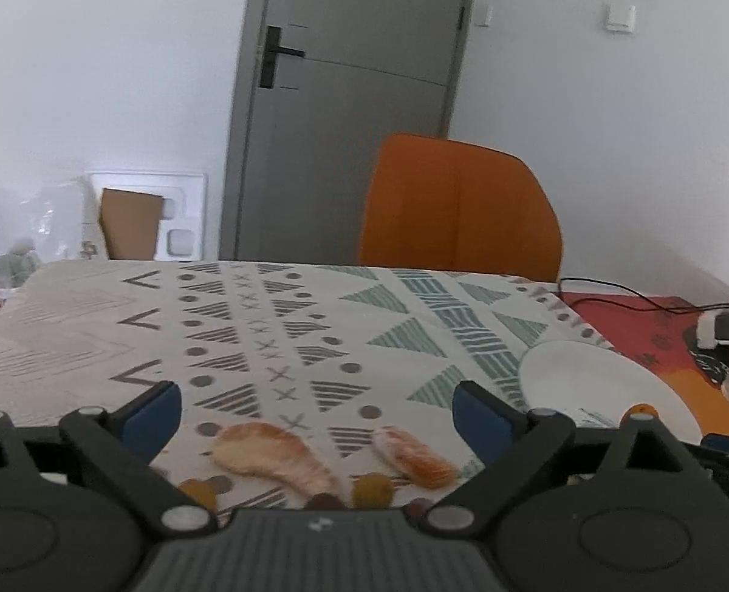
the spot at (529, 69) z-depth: 1311 mm
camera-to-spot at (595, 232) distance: 1121 mm
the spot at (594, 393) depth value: 417 mm
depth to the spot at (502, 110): 1474 mm
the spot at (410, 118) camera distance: 1744 mm
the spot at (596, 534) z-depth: 54 mm
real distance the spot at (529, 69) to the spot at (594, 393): 1276 mm
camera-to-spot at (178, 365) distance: 346 mm
